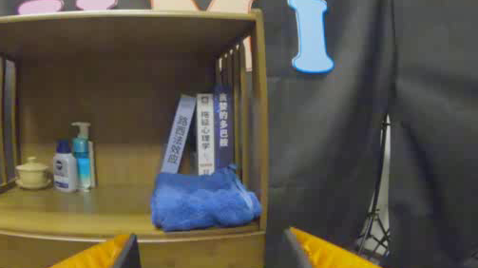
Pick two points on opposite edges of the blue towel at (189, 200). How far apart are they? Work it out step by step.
Actual span ≈ 16.0 cm
Opposite edges: (151, 204), (254, 194)
Apparent span = sqrt((254 - 151)^2 + (204 - 194)^2) = 103 px
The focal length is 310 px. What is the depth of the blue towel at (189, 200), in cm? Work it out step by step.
Distance from the camera = focal length * actual span / apparent span = 310 * 16.0 / 103 = 48.2 cm
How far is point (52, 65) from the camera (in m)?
0.73
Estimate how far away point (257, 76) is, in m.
0.48
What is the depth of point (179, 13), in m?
0.46
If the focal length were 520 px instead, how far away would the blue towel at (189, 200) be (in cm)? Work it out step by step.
Distance from the camera = focal length * actual span / apparent span = 520 * 16.0 / 103 = 80.8 cm
